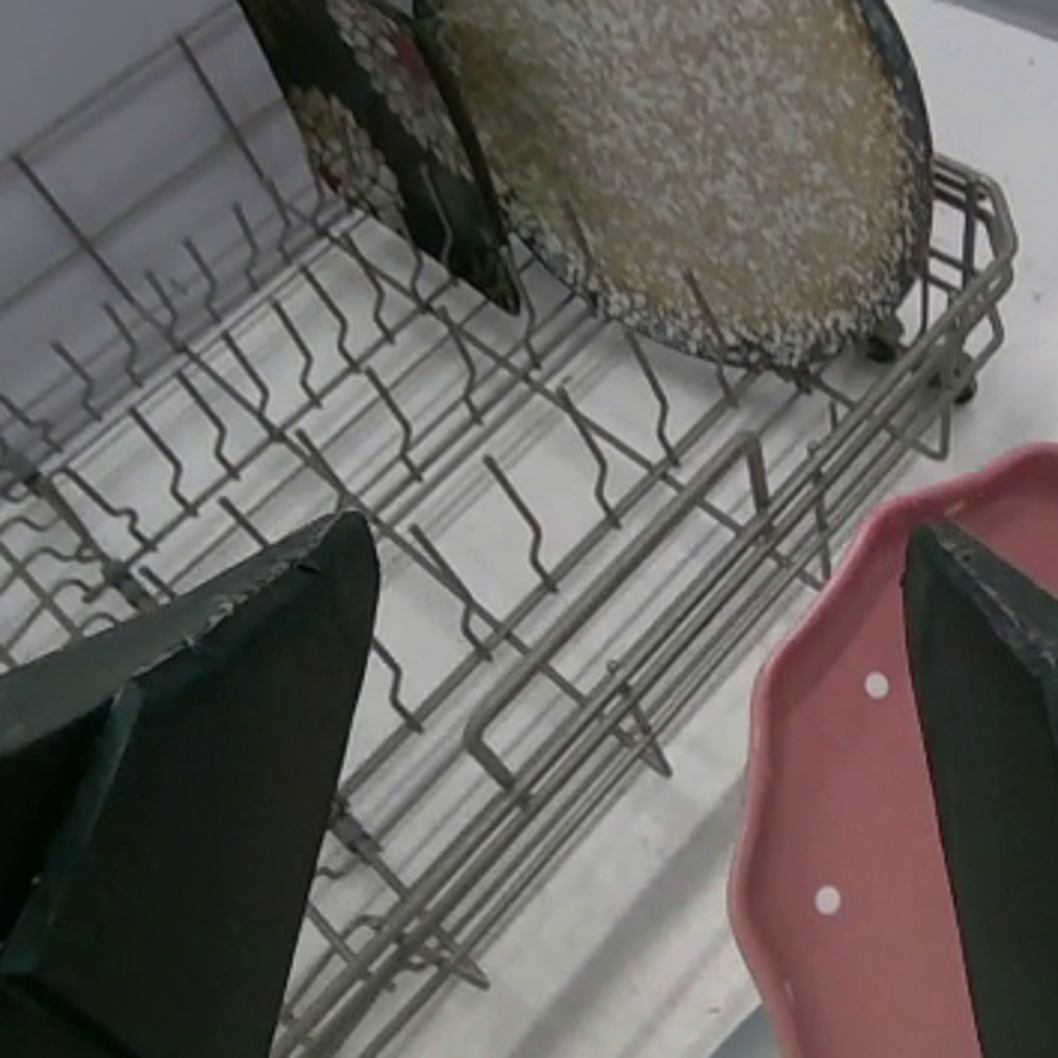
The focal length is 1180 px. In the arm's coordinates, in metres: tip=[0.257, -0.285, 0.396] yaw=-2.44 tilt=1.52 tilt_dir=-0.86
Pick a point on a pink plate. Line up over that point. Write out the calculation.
Pink plate: at (850, 820)
Going straight down, the gripper lands at: (750, 861)
Gap right in the picture ≈ 0.022 m
Gap up in the picture ≈ 0.015 m
Picture right, in the arm's axes = (cos(yaw), sin(yaw)) = (cos(-2.44), sin(-2.44)) = (-0.764, -0.645)
Picture up, in the arm's axes = (-sin(yaw), cos(yaw)) = (0.645, -0.764)
Move = gap right · picture right + gap up · picture up = 0.022 · (-0.764, -0.645) + 0.015 · (0.645, -0.764) = (-0.007, -0.026) m
Target = tip + move = (0.257, -0.285) + (-0.007, -0.026) = (0.250, -0.311) m
Distance to move = √((-0.007)² + (-0.026)²) = 0.027 m
Lined up before the move (within 0.02 m)? 0.027 ≥ 0.02, so no
